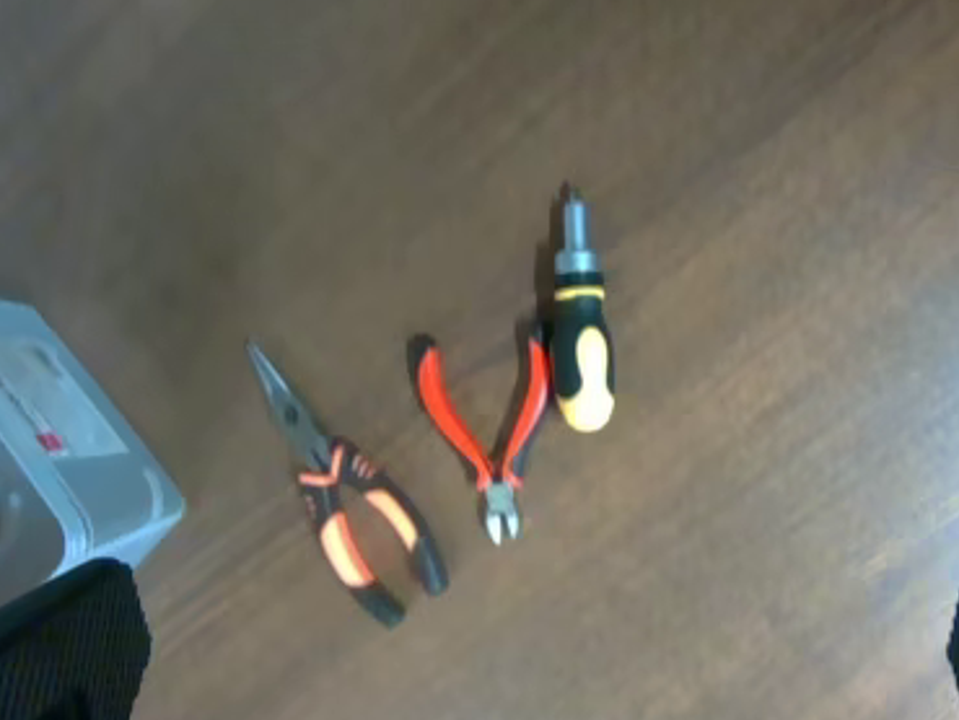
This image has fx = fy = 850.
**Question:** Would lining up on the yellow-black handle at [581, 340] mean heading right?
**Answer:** yes

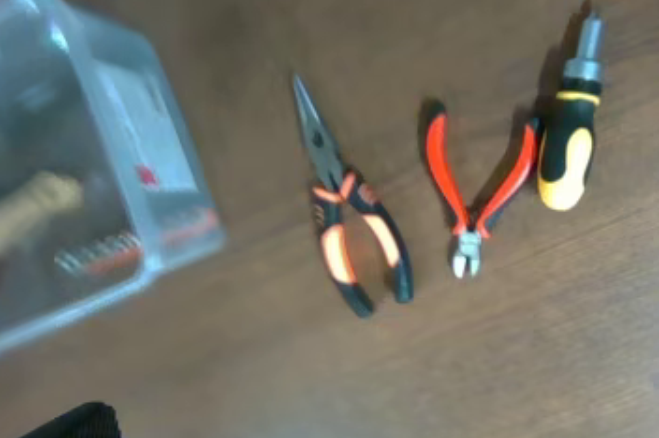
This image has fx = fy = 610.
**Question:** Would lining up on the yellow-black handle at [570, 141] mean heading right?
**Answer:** yes

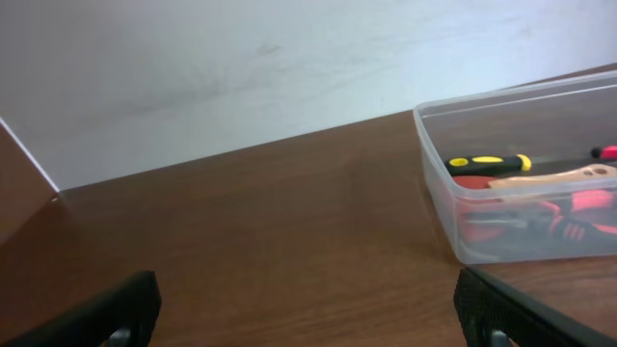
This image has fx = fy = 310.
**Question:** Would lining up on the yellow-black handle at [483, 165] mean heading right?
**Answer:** yes

